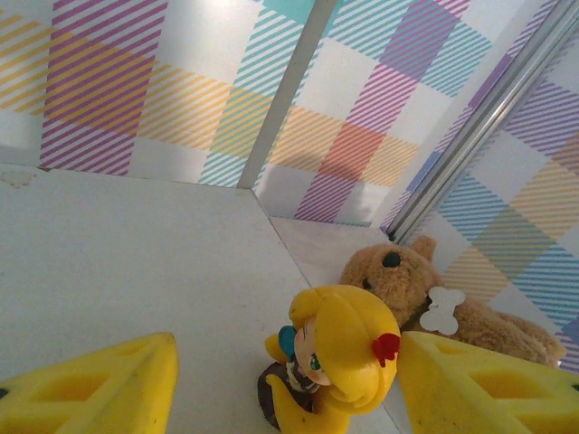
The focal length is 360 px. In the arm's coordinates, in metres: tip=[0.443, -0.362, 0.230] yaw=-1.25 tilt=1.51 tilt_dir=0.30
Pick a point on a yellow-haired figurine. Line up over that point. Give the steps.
Yellow-haired figurine: pixel (339, 362)
Spot straight below the gripper: (228, 433)
Error right in the image ≈ 0.014 m
Error up in the image ≈ 0.001 m
Image right, in the arm's axes = (cos(yaw), sin(yaw)) = (cos(-1.25), sin(-1.25)) = (0.315, -0.949)
Image up, in the arm's axes = (-sin(yaw), cos(yaw)) = (0.949, 0.315)
Move = error right × image right + error up × image up = 0.014 × (0.315, -0.949) + 0.001 × (0.949, 0.315) = (0.005, -0.013) m
New position = tip + move = (0.443, -0.362) + (0.005, -0.013) = (0.448, -0.375) m
Distance to move = √(0.005² + (-0.013)²) = 0.014 m
Lined up before moving (within 0.02 m)? 0.014 < 0.02, so yes
